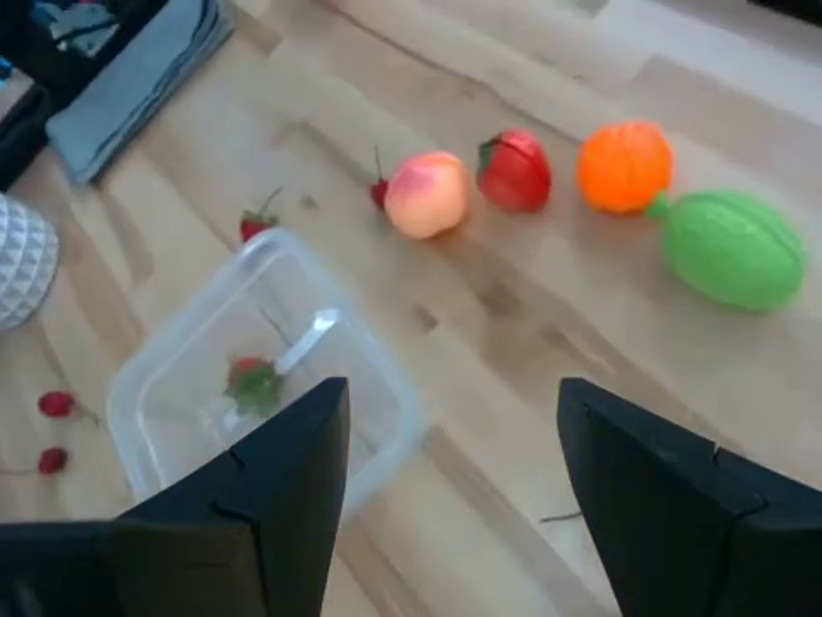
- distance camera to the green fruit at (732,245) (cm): 26
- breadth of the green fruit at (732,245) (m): 0.05
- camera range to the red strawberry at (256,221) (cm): 45
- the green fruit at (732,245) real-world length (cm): 8
